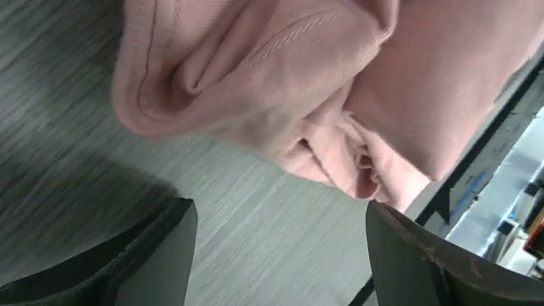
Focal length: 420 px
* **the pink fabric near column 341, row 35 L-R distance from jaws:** right: 0.015 metres
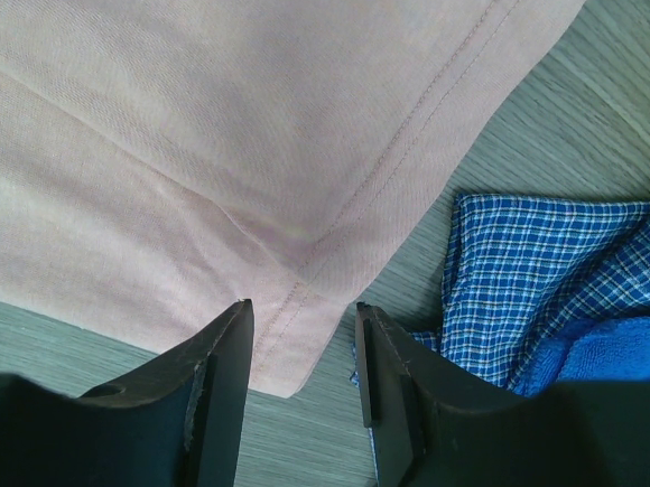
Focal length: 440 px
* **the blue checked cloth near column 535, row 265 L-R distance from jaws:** right: 0.101 metres
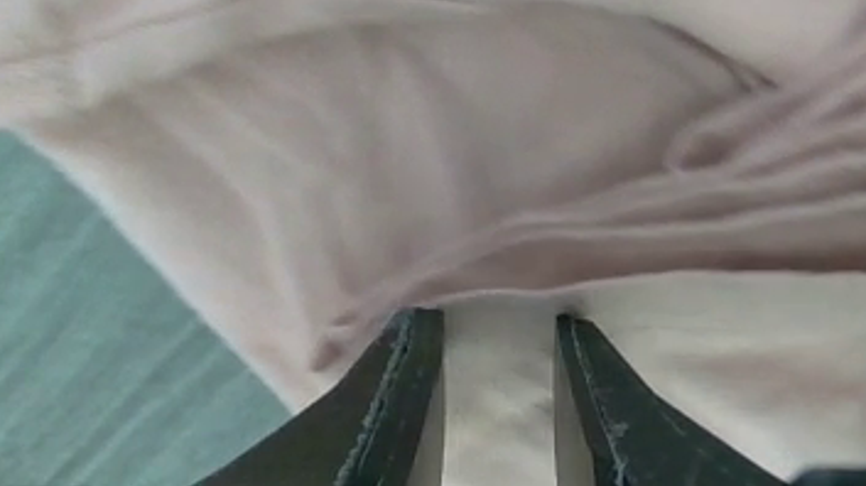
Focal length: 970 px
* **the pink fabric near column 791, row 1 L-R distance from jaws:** right: 0.040 metres
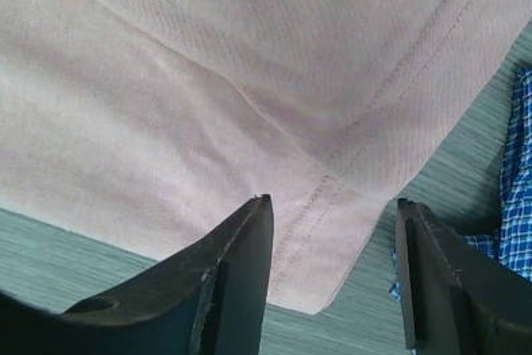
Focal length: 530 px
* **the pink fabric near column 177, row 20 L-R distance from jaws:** left: 0.048 metres
